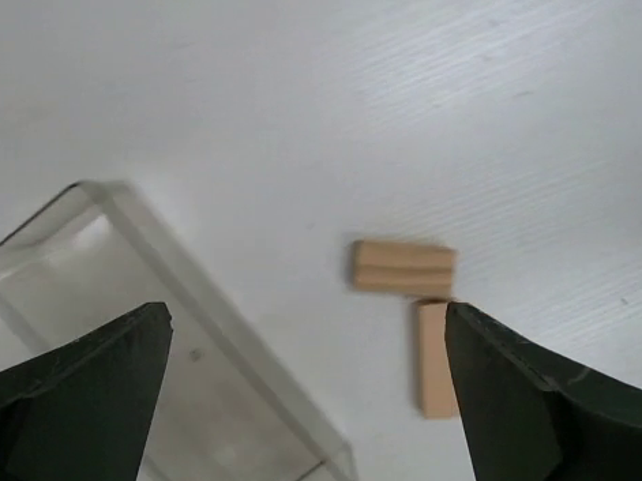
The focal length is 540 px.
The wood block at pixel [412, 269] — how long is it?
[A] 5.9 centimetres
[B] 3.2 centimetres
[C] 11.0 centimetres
[A] 5.9 centimetres
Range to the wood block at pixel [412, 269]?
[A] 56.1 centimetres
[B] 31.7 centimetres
[B] 31.7 centimetres
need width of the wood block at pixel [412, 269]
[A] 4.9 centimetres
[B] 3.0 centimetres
[B] 3.0 centimetres
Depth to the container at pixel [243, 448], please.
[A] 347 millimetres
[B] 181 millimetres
[A] 347 millimetres
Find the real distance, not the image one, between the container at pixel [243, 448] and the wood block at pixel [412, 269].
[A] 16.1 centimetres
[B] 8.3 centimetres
[A] 16.1 centimetres
